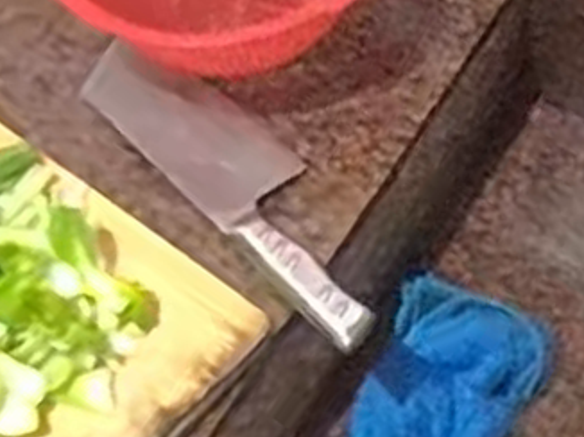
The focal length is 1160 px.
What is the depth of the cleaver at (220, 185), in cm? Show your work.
Edges: (103, 52), (373, 315)
True size ≈ 22.6 cm
Size in pixels = √((373 - 103)² + (315 - 52)²) = 377 px
Distance = focal length × true size / size in pixels = 1160 × 22.6 / 377 = 69.5 cm
